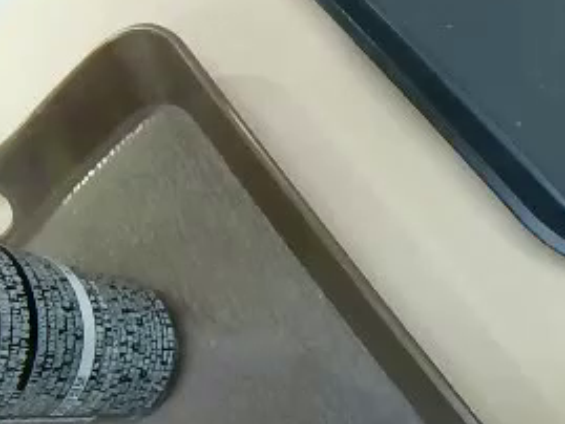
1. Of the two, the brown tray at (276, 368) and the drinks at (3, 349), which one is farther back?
the brown tray
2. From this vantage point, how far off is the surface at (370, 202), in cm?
roughly 25.8 centimetres
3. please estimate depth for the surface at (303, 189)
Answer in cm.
roughly 26.9 centimetres
